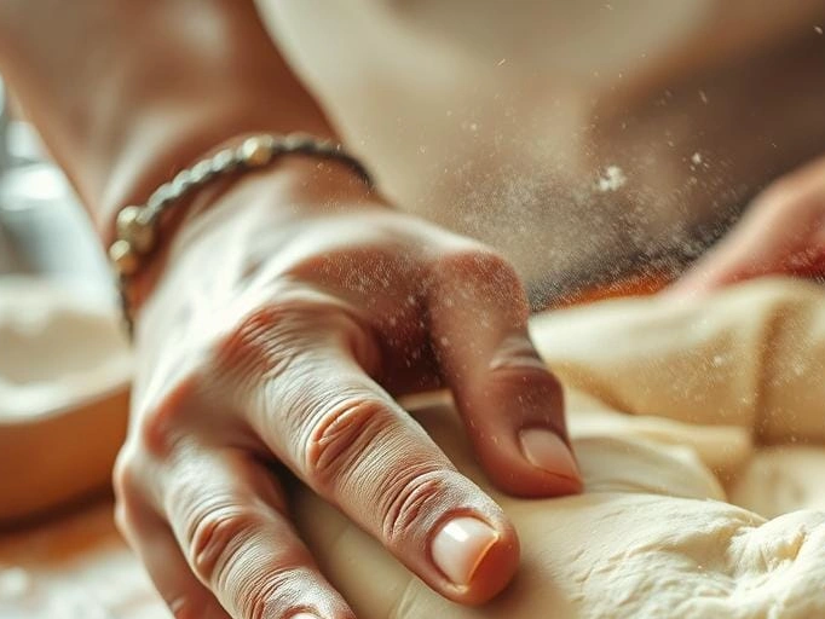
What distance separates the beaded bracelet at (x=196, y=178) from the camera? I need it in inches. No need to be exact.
The distance from the camera to the beaded bracelet at (x=196, y=178) is 25 in.

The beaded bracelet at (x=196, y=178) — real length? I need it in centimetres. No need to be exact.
The length of the beaded bracelet at (x=196, y=178) is about 7 cm.

